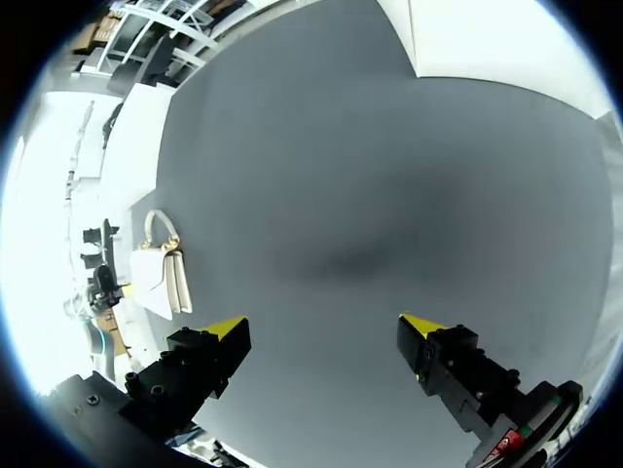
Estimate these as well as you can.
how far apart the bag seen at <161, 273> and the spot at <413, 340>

40.2 cm

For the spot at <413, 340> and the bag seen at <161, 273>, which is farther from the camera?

the bag seen at <161, 273>

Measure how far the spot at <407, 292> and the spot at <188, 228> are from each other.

36.9 cm

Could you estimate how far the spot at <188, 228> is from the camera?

32.5 cm

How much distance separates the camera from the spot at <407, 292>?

19.3 cm

